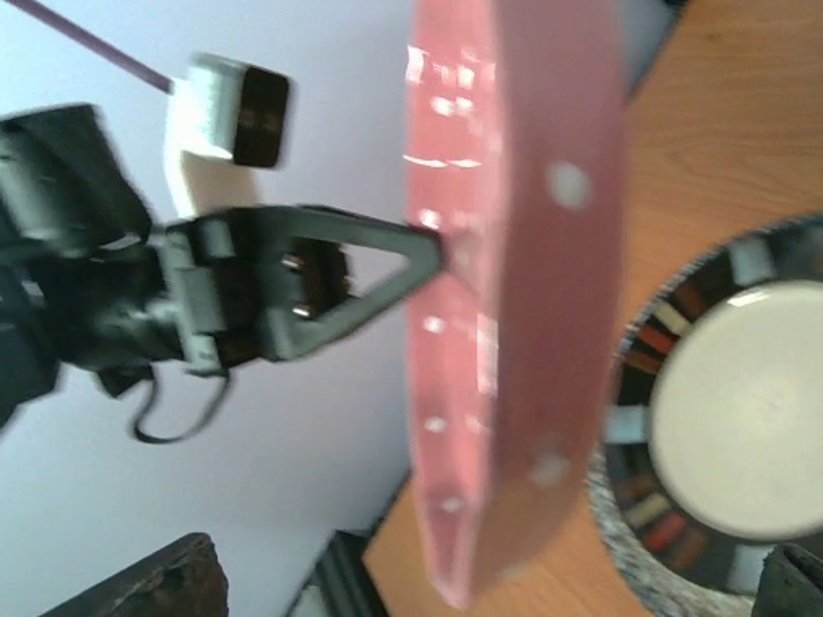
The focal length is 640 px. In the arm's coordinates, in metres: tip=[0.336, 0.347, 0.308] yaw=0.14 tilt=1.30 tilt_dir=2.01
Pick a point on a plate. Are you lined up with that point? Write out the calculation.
Plate: at (799, 401)
Spot straight below the gripper: right of the picture
Gap right in the picture ≈ -0.032 m
Gap up in the picture ≈ 0.174 m
Picture right, in the arm's axes = (cos(yaw), sin(yaw)) = (cos(0.14), sin(0.14)) = (0.990, 0.140)
Picture up, in the arm's axes = (-sin(yaw), cos(yaw)) = (-0.140, 0.990)
Move = gap right × picture right + gap up × picture up = -0.032 × (0.990, 0.140) + 0.174 × (-0.140, 0.990) = (-0.056, 0.168) m
Goal = tip + move = (0.336, 0.347) + (-0.056, 0.168) = (0.280, 0.515) m
Length of the move = √((-0.056)² + 0.168²) = 0.177 m
Lined up (within 0.02 m)? 0.177 ≥ 0.02, so no
